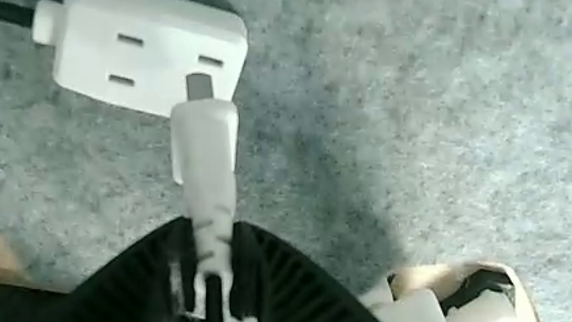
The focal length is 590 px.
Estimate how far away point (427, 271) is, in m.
0.228
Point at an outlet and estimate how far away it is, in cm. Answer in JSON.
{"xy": [129, 42], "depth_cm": 15.5}
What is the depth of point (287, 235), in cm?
21.4
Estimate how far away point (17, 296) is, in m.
0.222
